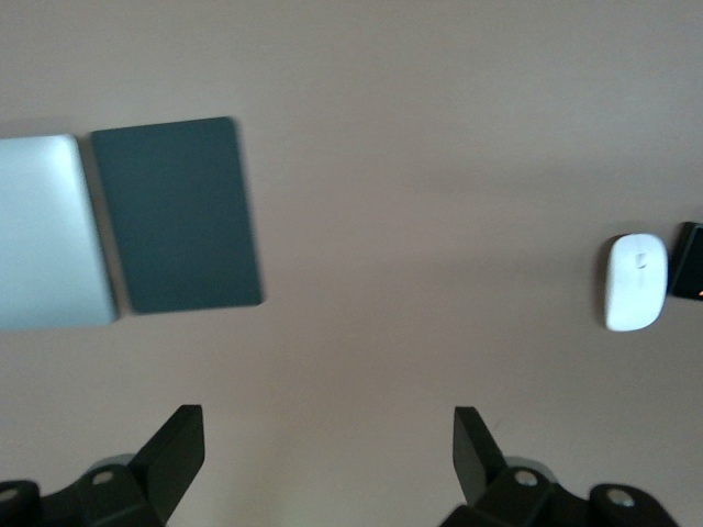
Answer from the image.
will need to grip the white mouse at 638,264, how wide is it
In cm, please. About 6.1 cm, judging by the image.
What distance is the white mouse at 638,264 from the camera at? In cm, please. About 45.0 cm.
